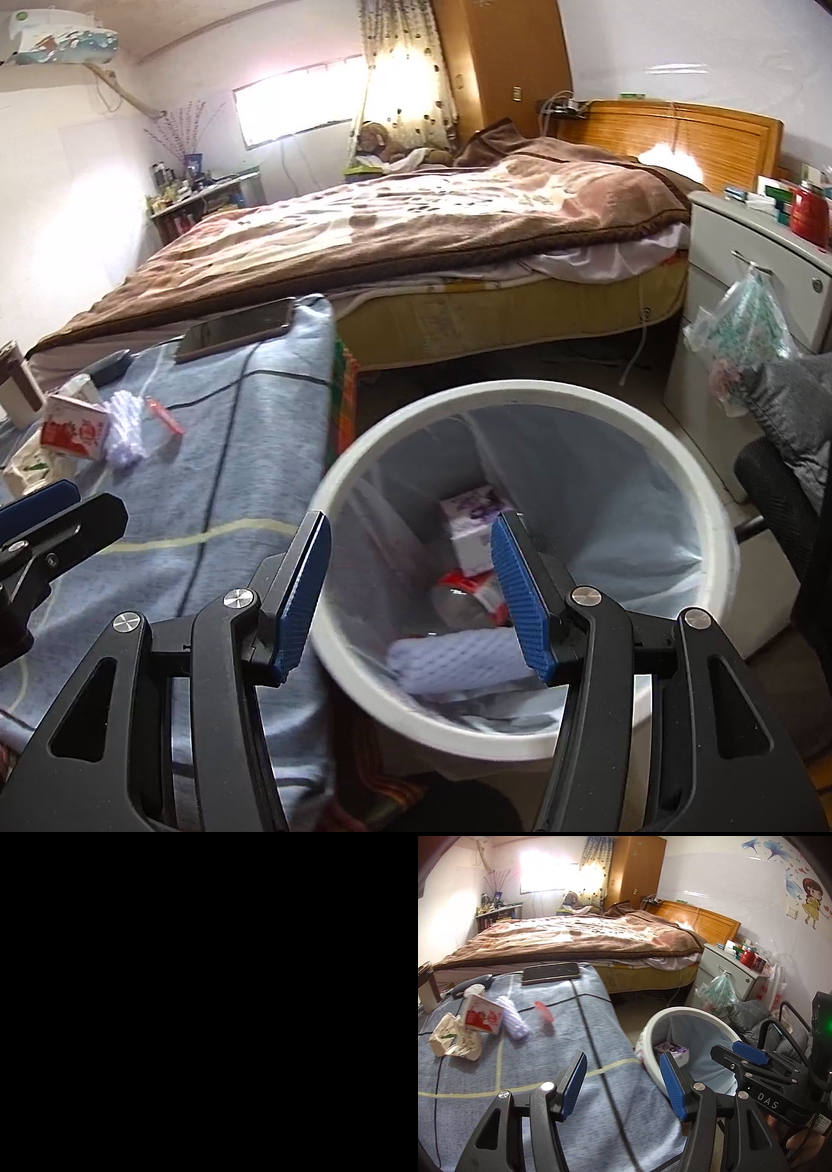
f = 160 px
The image puts the blue checked tablecloth @ x=526, y=1076 at a depth of 7 inches.
The image puts the point at x=660, y=1143 at a depth of 6 inches.
The image puts the point at x=619, y=878 at a depth of 63 inches.
The image puts the point at x=602, y=900 at a depth of 86 inches.
The image puts the point at x=604, y=1024 at a depth of 11 inches.
The image puts the point at x=543, y=969 at a depth of 15 inches.
The depth of the point at x=679, y=1032 is 15 inches.
The depth of the point at x=601, y=937 is 36 inches.
